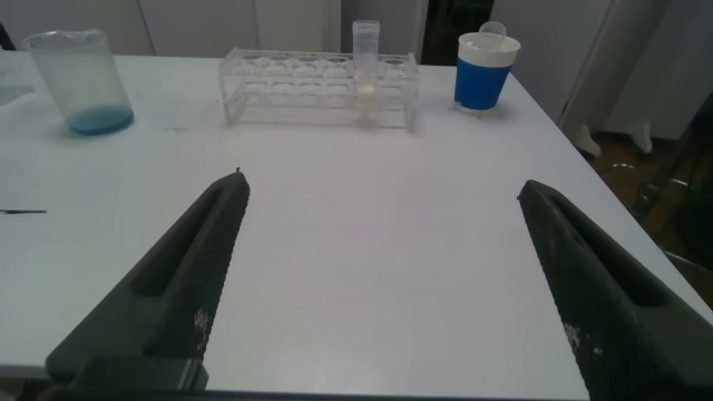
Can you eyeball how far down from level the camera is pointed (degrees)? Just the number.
40

